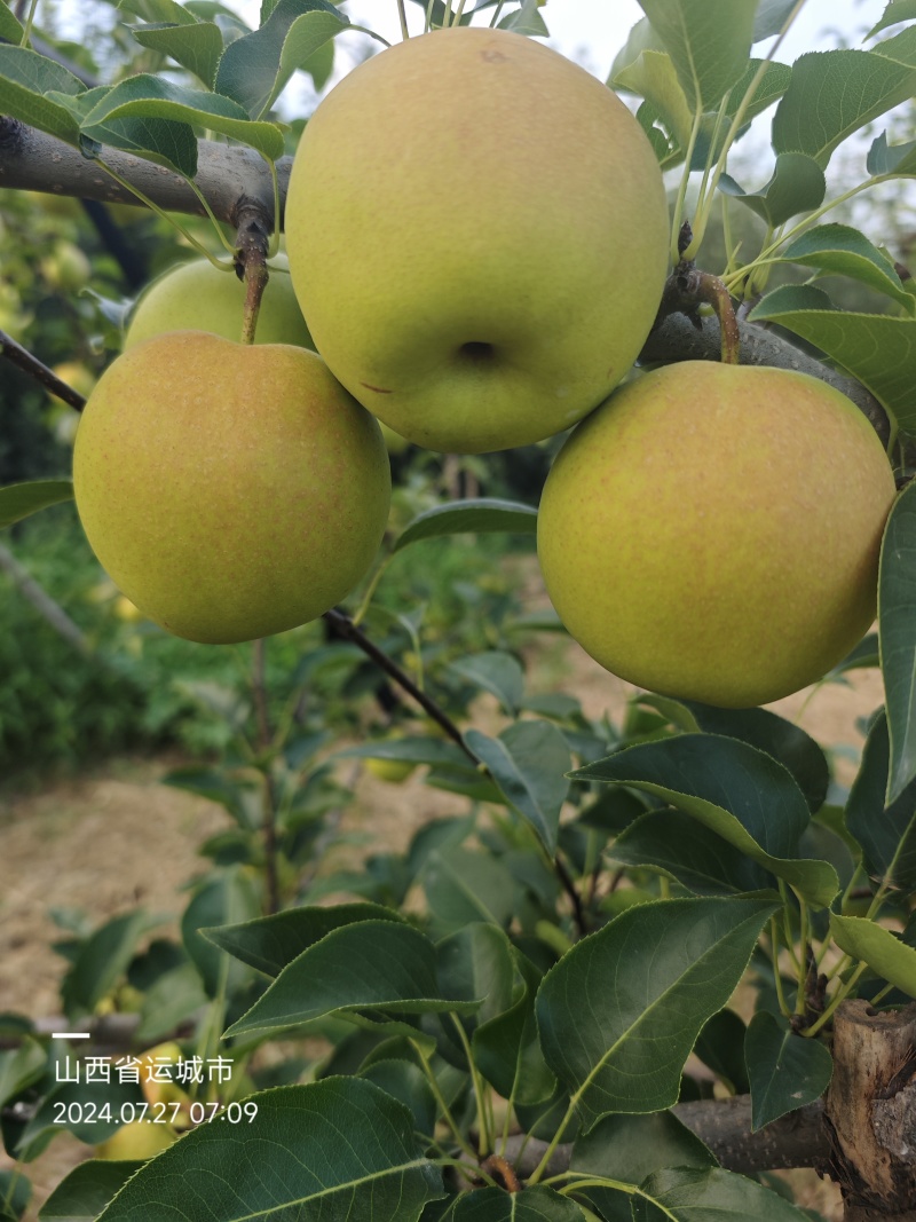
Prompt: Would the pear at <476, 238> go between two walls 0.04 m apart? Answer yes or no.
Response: No

